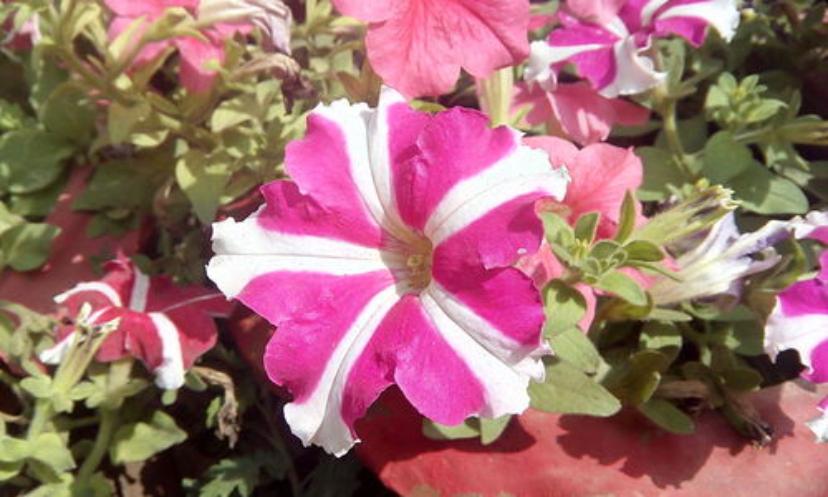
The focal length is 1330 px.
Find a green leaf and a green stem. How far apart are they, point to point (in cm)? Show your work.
Green leaf: pixel (572, 393), depth: about 30.7 cm
Green stem: pixel (100, 444), depth: about 34.3 cm
Gap in the image plane: about 11.9 cm
Depth gap = 34.3 - 30.7 = 3.6 cm
Straight-line distance = sqrt(gap in the image plane^2 + depth gap^2) = sqrt(11.9^2 + 3.6^2) = 12.4 cm
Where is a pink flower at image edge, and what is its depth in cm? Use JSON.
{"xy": [143, 320], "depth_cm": 33.3}
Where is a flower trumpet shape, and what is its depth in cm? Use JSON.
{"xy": [393, 267], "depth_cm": 28.8}
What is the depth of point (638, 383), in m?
0.318
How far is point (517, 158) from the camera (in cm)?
26.3
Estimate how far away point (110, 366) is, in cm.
34.0
